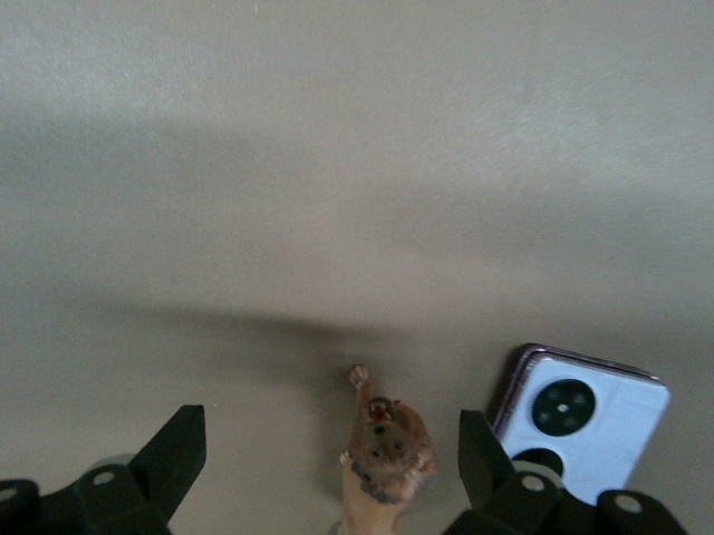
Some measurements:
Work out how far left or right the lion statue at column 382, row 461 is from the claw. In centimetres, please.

Relative to the jaws, the side-to-side position of the lion statue at column 382, row 461 is 1.8cm to the right.

